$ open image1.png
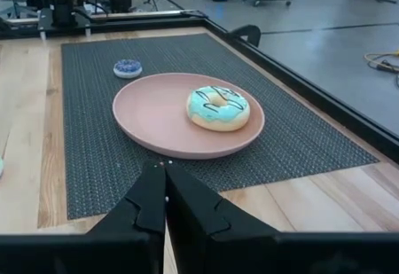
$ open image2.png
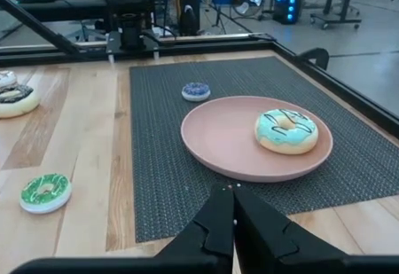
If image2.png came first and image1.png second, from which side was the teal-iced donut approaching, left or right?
right
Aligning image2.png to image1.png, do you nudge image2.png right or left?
left
